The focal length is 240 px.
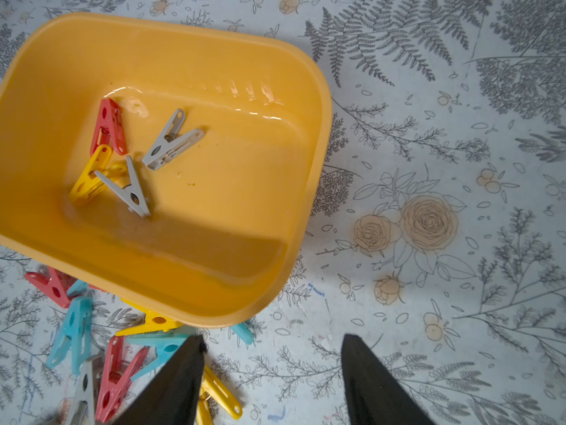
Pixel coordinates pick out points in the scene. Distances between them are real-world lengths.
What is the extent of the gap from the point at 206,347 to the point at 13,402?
0.184 meters

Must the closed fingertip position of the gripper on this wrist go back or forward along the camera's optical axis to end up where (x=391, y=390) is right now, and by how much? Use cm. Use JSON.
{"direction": "back", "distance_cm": 2.8}

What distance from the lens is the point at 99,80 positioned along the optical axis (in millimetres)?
218

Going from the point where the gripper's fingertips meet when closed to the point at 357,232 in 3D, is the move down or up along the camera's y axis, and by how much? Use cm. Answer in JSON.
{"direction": "up", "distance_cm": 3.6}

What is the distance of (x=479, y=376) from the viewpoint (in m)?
0.165

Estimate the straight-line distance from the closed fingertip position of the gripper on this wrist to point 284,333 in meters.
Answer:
0.094

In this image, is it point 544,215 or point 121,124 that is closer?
point 544,215

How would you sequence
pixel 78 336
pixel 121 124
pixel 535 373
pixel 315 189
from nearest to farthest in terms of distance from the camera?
1. pixel 315 189
2. pixel 535 373
3. pixel 78 336
4. pixel 121 124

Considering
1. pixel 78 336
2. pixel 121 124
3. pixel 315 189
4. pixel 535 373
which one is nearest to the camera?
pixel 315 189

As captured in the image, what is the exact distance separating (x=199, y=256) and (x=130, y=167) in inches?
3.90

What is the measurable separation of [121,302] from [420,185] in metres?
0.263

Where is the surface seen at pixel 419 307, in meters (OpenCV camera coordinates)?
(0.097, 0.063, 0.175)

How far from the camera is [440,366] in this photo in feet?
0.551

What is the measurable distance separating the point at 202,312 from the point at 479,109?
24.3cm

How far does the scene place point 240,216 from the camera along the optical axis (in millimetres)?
199

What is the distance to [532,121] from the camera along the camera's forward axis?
0.187m

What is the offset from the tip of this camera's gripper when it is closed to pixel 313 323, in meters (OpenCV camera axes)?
(0.026, 0.027, 0.086)

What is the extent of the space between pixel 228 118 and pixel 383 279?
18.0cm

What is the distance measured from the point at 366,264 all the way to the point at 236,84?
0.171 metres

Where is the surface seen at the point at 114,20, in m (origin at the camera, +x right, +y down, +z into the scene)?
(-0.128, -0.134, 0.173)

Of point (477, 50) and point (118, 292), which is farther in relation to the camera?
point (477, 50)

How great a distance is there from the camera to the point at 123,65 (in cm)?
21.2

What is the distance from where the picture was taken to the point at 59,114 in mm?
203

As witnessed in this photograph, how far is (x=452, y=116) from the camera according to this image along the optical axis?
19.4 cm

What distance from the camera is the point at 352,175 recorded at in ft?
0.641

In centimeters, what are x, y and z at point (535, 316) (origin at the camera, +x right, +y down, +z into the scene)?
(16.8, 6.5, 16.7)
